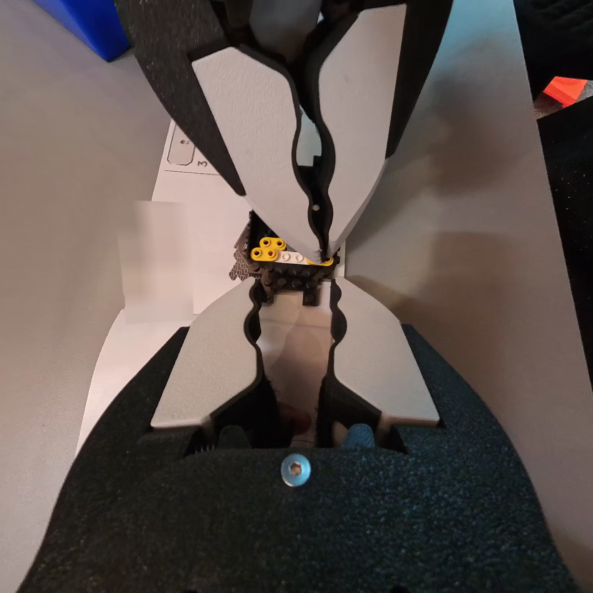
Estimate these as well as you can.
how about pixel <207, 402>, is it farther than 4 cm from the camera
(Y/N)
Y
In this picture, how far from the camera is pixel <456, 311> (centimeters)? Leave out the unit.
14.7
How far into the scene is pixel <520, 262>, counting from the camera (centimeters)? Leave out the unit.
15.4
Along the viewing direction, how far away is pixel <275, 537> (centimeters)? Leave out the unit.
4.1
Determine whether pixel <157, 168> is located at a distance greater than 8.6 cm from the camera. (Y/N)
Y
